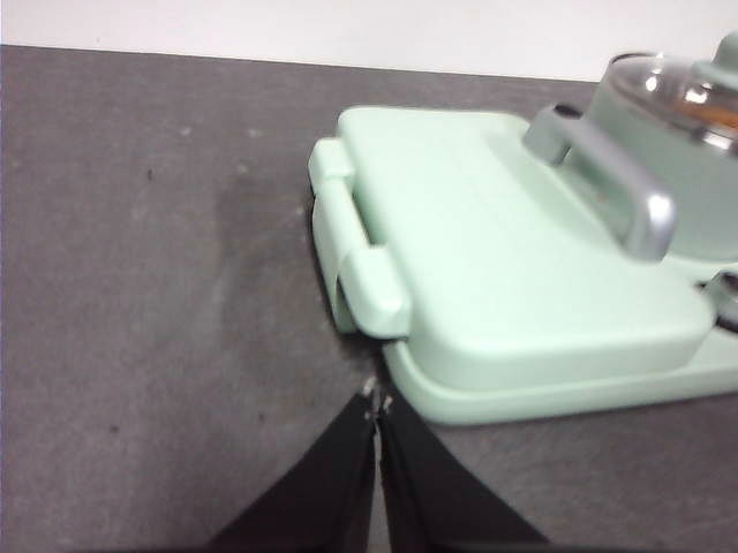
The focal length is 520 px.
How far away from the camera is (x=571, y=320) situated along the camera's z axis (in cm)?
25.4

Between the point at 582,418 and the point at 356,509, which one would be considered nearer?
the point at 356,509

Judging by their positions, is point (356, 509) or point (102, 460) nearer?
point (356, 509)

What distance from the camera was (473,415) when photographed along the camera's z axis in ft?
0.868

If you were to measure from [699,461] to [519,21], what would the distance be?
63.2 cm

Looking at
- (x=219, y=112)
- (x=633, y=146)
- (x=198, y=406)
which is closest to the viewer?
(x=198, y=406)

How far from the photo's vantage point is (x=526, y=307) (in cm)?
25.6

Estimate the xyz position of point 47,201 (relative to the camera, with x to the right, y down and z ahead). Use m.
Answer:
(-0.247, -0.057, 0.395)

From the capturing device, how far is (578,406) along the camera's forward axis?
0.283 metres

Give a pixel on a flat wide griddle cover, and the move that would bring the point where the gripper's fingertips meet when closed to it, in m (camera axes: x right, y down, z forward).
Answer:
(507, 254), offset (0.070, -0.042, 0.162)

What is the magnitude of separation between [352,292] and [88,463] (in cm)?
15.3

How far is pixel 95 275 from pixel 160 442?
13.7 centimetres

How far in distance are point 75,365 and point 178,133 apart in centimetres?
28.0

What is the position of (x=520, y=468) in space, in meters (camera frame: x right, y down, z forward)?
(0.078, 0.105, 0.289)

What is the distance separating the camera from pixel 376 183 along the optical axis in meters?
0.322

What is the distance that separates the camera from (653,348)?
0.263 m

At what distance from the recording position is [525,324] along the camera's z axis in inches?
9.75

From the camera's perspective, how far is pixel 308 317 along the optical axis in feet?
1.145
